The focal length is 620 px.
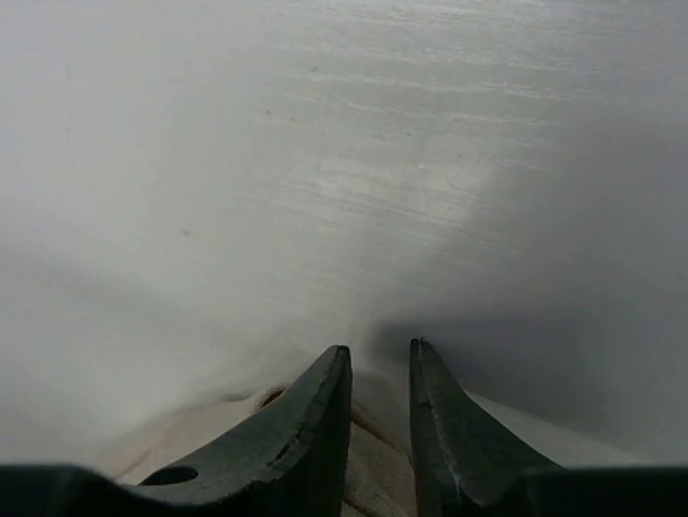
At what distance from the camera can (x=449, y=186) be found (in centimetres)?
12.6

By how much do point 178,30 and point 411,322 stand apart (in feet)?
0.28

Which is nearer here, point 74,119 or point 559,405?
point 559,405

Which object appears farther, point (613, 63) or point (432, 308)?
point (432, 308)

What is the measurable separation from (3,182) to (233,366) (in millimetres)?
100

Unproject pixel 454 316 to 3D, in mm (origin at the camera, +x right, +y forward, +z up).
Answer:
(25, 139, -13)

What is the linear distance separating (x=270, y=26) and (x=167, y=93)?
38mm

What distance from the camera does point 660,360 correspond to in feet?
0.38

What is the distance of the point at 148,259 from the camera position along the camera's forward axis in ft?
0.63

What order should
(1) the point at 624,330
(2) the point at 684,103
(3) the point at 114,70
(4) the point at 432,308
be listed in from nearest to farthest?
1. (2) the point at 684,103
2. (1) the point at 624,330
3. (4) the point at 432,308
4. (3) the point at 114,70

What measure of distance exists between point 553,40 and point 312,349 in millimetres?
100

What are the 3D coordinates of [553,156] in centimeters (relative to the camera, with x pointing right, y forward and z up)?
(3.9, 11.2, 1.9)

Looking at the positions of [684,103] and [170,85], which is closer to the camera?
[684,103]

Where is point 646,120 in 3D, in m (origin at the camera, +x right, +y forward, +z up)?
(0.051, 0.101, 0.023)

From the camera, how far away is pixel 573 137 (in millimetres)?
109

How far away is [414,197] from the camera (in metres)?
0.13

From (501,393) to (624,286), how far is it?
0.135ft

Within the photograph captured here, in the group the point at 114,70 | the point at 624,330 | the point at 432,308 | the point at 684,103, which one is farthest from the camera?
the point at 114,70

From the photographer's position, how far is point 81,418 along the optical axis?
263 millimetres

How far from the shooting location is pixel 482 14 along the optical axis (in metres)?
0.11

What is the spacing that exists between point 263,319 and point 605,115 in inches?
4.17

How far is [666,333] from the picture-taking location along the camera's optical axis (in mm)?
114

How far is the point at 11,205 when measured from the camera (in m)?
0.22
